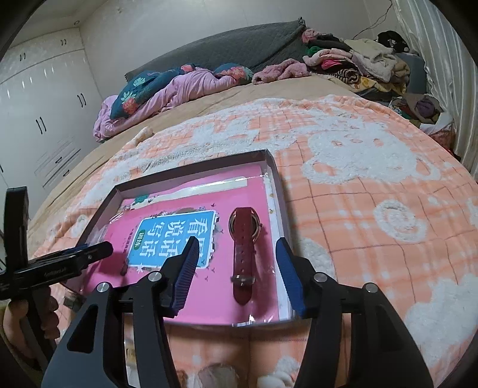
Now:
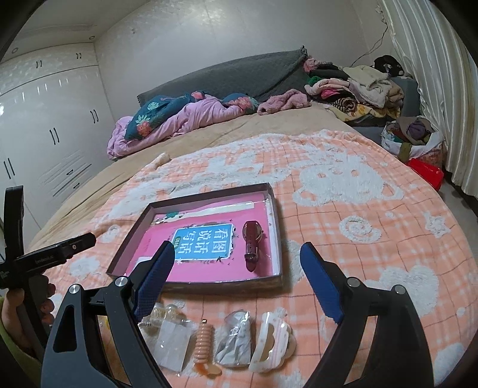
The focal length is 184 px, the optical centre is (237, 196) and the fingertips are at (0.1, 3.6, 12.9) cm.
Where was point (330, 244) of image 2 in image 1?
[368, 247]
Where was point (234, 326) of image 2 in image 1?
out of view
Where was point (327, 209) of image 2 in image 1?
[355, 189]
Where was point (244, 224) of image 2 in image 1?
[232, 212]
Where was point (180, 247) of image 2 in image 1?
[143, 247]
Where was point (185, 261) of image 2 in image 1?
[147, 268]
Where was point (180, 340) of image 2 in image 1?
out of view
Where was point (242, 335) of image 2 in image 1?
out of view
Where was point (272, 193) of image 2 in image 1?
[273, 165]
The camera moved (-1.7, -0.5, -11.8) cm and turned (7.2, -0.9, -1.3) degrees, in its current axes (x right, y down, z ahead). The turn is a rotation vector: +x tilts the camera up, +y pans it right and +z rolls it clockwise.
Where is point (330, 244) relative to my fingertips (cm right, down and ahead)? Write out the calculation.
In image 1: (368, 247)
Lens distortion: too large to triangulate
Estimated depth: about 24.8 cm
Right of the camera: about 14.3 cm
Down from the camera: about 7.4 cm
From the fingertips = (right, down, depth) - fingertips = (14.3, 7.4, 24.8) - (0.1, 3.6, 12.9) = (14.2, 3.8, 11.9) cm
Between the fingers? no
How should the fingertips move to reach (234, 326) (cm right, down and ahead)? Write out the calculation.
In image 1: out of view, so can't triangulate
Estimated depth: about 17.3 cm
Right of the camera: about -0.3 cm
Down from the camera: about 15.0 cm
From the fingertips = (right, down, depth) - fingertips = (-0.3, 15.0, 17.3) - (0.1, 3.6, 12.9) = (-0.4, 11.4, 4.4) cm
Between the fingers? no
